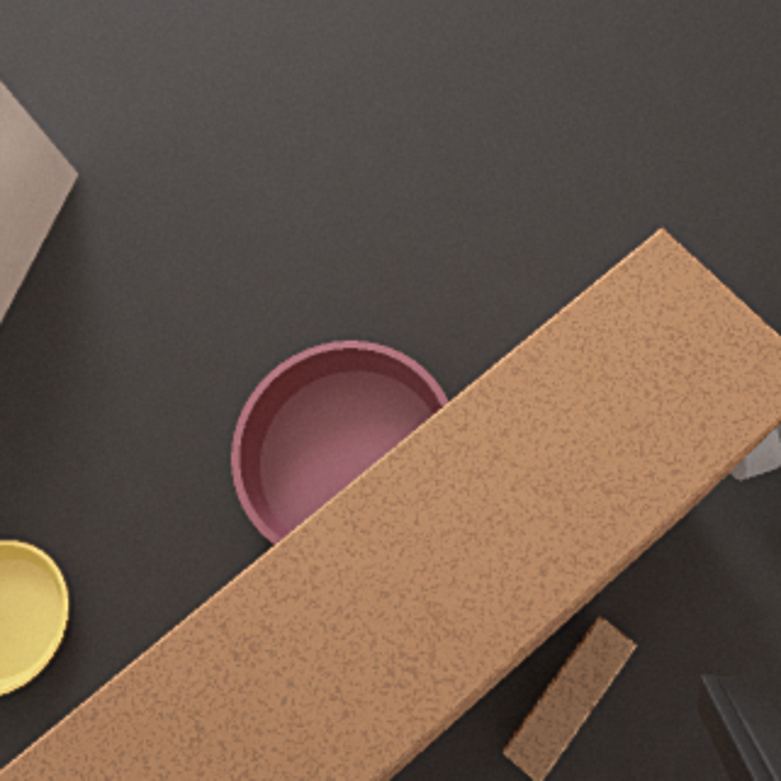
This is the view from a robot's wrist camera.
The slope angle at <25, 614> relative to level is 0°.
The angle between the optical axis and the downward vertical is 19°.
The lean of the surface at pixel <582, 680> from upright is 90°.
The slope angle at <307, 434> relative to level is 0°.
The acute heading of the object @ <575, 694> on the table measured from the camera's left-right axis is 50°.
